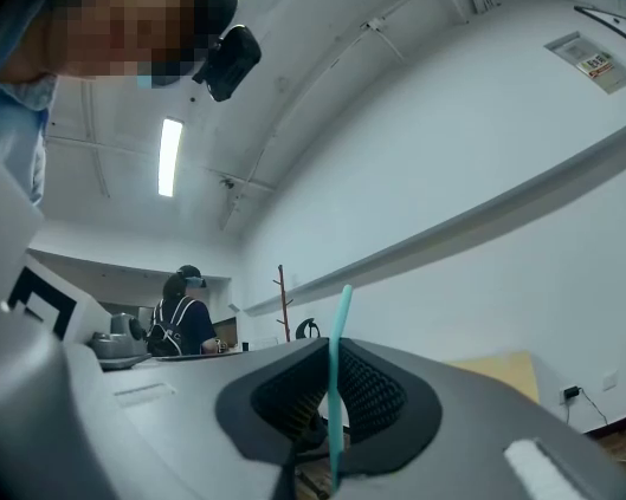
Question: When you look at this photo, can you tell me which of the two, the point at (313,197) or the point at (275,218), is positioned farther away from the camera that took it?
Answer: point at (275,218)

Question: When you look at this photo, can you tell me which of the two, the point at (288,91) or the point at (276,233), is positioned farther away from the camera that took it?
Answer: point at (276,233)

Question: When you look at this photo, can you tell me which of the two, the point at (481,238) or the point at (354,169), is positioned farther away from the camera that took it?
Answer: point at (354,169)

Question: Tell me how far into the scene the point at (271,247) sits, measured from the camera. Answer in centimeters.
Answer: 241

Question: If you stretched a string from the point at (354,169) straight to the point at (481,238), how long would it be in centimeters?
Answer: 105

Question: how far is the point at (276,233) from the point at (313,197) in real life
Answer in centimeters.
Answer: 82

